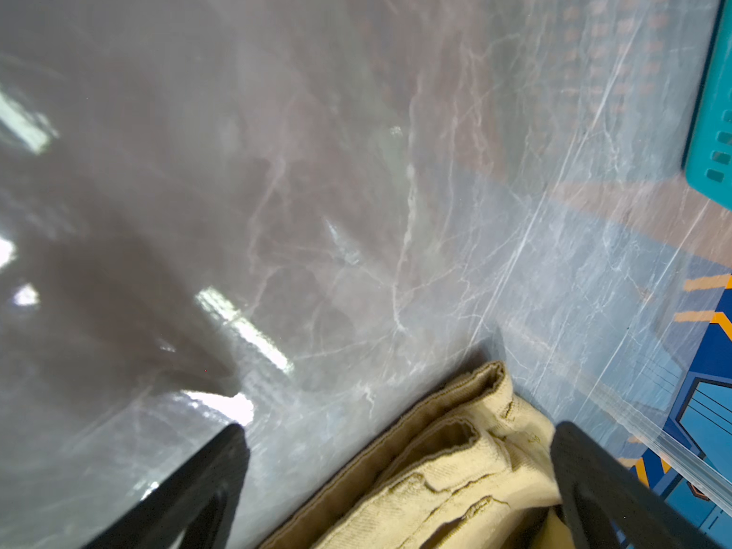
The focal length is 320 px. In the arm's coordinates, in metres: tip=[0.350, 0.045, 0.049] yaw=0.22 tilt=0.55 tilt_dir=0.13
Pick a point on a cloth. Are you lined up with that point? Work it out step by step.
Cloth: pixel (451, 482)
Where the gripper would land: (356, 362)
Gap right in the picture ≈ 0.037 m
Gap up in the picture ≈ -0.083 m
Picture right, in the arm's axes = (cos(yaw), sin(yaw)) = (cos(0.22), sin(0.22)) = (0.976, 0.218)
Picture up, in the arm's axes = (-sin(yaw), cos(yaw)) = (-0.218, 0.976)
Move = gap right * picture right + gap up * picture up = 0.037 * (0.976, 0.218) + (-0.083) * (-0.218, 0.976) = (0.054, -0.073) m
New position = tip + move = (0.350, 0.045) + (0.054, -0.073) = (0.404, -0.028) m
Distance to move = sqrt(0.054^2 + (-0.073)^2) = 0.091 m
Lined up (within 0.02 m)? 0.091 >= 0.02, so no
